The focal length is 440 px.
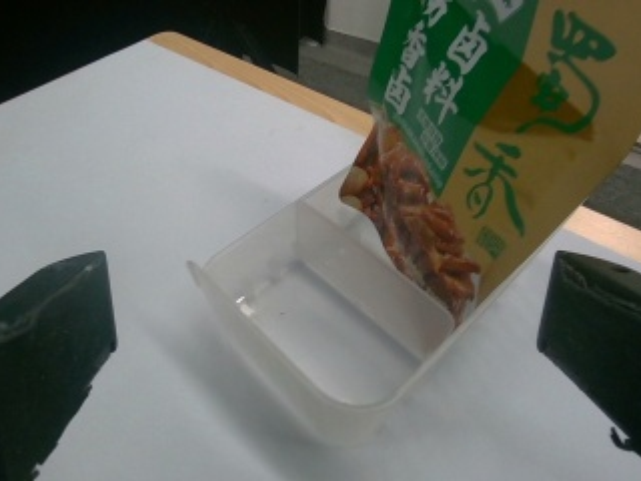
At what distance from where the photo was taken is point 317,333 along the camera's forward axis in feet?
0.987

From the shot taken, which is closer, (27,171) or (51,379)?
(51,379)

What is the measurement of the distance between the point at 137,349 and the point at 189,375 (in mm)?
43

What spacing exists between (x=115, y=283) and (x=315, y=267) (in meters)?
0.156

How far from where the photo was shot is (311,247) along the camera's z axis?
1.042 feet

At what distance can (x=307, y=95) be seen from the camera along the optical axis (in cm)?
53.3

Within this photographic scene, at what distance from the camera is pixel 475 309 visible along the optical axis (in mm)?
234

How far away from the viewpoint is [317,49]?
1.879 m

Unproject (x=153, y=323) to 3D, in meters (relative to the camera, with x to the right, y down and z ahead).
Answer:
(-0.121, 0.060, 0.305)

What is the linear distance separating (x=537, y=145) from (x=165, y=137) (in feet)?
1.219

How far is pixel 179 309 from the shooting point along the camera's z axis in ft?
1.028

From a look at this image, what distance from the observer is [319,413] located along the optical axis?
9.03 inches

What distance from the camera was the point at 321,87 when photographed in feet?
5.540

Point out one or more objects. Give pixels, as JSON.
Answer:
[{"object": "clear bin", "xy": [335, 321]}]

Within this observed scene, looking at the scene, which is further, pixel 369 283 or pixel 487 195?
pixel 369 283

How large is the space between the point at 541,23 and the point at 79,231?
13.98 inches

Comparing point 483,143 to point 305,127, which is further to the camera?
point 305,127

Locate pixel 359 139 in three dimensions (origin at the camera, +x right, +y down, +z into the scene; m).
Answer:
(0.039, -0.102, 0.444)
